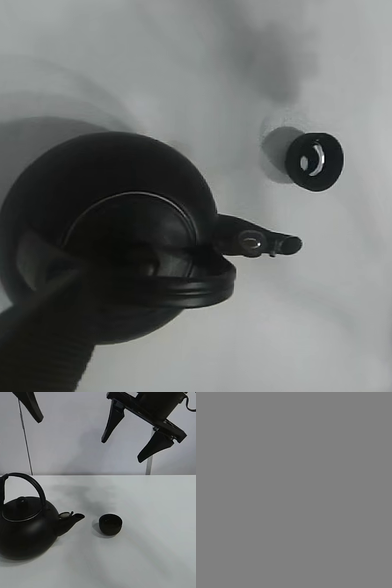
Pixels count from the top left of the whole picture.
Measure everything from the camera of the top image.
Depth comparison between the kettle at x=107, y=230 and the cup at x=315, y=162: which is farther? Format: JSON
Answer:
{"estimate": "cup"}
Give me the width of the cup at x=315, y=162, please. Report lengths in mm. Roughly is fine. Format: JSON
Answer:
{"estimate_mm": 46}
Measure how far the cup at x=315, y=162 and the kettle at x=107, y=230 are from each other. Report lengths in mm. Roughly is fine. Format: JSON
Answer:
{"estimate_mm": 189}
